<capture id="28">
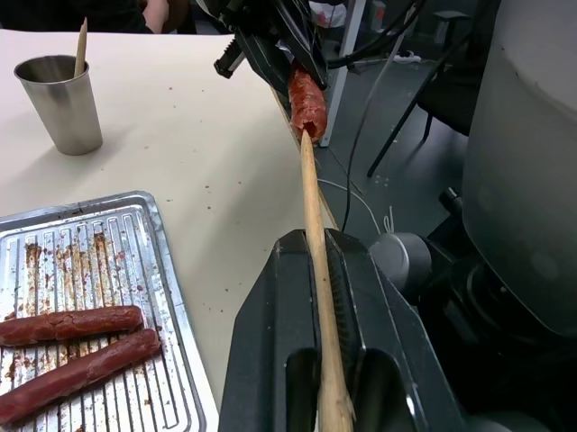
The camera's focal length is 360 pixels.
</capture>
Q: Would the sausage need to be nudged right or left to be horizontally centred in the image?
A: right
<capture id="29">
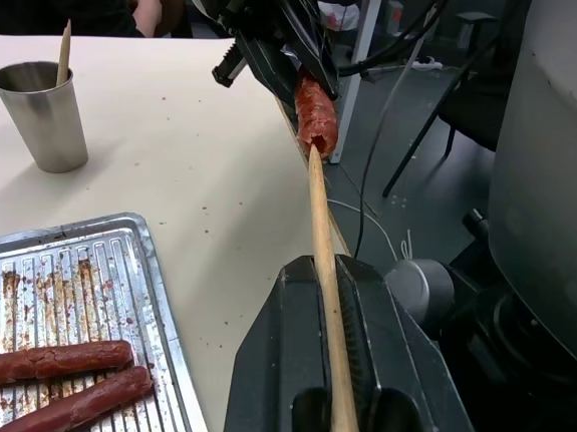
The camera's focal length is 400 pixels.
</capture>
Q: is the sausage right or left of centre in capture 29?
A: left
